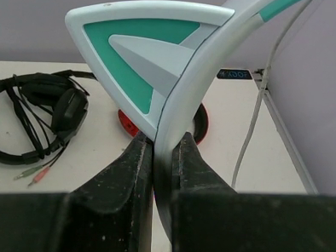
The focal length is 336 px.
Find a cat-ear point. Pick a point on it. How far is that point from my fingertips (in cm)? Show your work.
Where the fingertips would meet: at (167, 138), depth ~ 14.9 cm
Cat-ear point: at (147, 51), depth ~ 10.9 cm
Forward = object depth - fingertip depth = 10.9 - 14.9 = -4.0 cm
Right of the fingertips ~ -0.5 cm
Down from the fingertips ~ -3.3 cm
Distance = sqrt(forward**2 + right**2 + down**2) = sqrt((-4.0)**2 + (-0.5)**2 + (-3.3)**2) = 5.2 cm
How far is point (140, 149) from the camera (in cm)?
11.7
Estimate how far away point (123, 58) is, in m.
0.111
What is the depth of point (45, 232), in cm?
3.4
